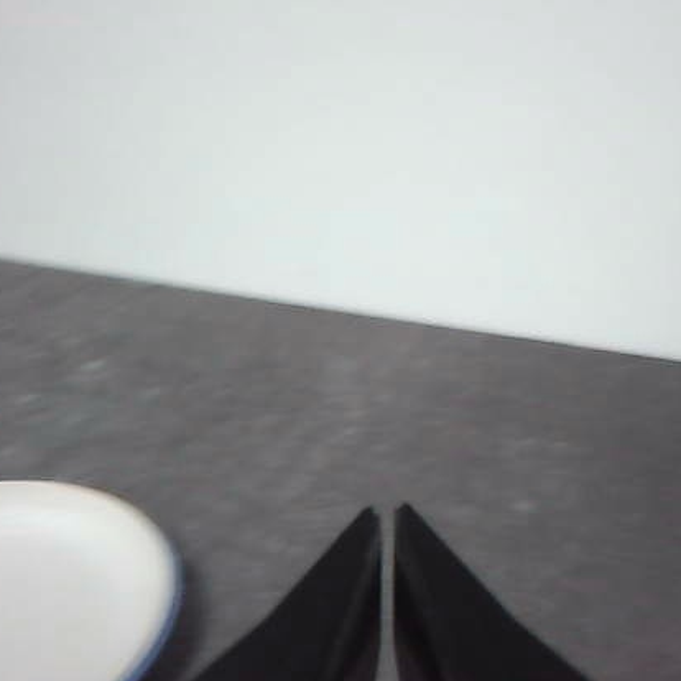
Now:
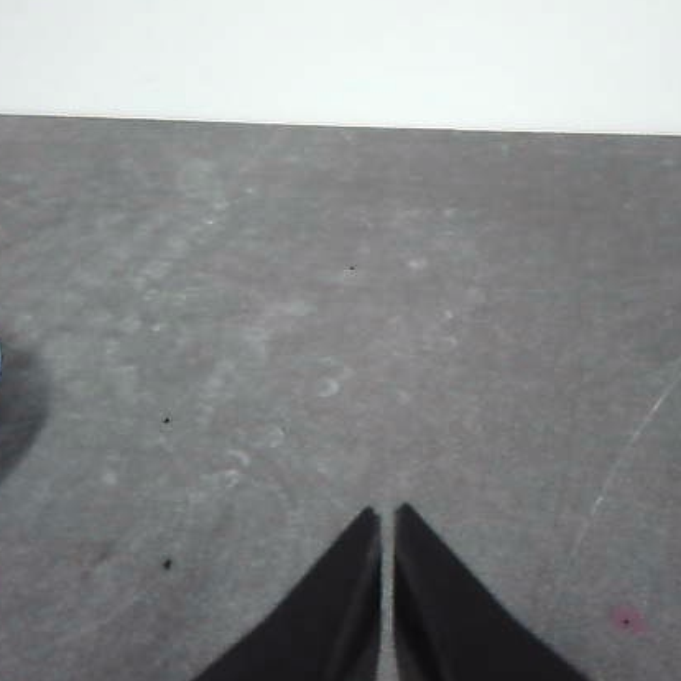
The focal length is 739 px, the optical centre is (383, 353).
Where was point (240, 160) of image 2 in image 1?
[378, 361]
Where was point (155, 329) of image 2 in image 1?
[296, 554]
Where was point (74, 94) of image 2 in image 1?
[244, 279]
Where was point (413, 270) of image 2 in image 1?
[524, 514]
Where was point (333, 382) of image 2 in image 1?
hidden
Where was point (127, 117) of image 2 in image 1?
[284, 302]
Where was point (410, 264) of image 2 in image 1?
[521, 506]
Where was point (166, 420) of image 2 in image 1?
hidden
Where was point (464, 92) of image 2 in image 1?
[586, 315]
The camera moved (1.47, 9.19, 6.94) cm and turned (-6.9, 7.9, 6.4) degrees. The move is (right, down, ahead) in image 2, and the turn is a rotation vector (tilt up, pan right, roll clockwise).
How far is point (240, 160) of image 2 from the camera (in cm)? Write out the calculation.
Same point in image 1: (378, 361)
Lens distortion: small
With the camera's turn undone = (378, 361) rotated by (6.9, -7.9, -6.4) degrees = (271, 278)
Parallax in y = 278 − 160 = 118 px
Pixels from centre = 278 − 353 = -75 px
Depth = (focal length × move down − pixels from centre × move ahead) ÷ parallax = (739 × 9.19 − (-75) × 6.94) ÷ 118 = (6791.41 − (-520.5)) ÷ 118 = 7311.91 ÷ 118 = 62.0 cm
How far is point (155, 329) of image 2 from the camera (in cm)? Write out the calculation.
Same point in image 1: (296, 554)
Lens distortion: small
With the camera's turn undone = (296, 554) rotated by (6.9, -7.9, -6.4) degrees = (212, 479)
Parallax in y = 479 − 329 = 150 px
Pixels from centre = 479 − 353 = 126 px
Depth = (focal length × move down − pixels from centre × move ahead) ÷ parallax = (739 × 9.19 − 126 × 6.94) ÷ 150 = (6791.41 − 874.44) ÷ 150 = 5916.97 ÷ 150 = 39.4 cm
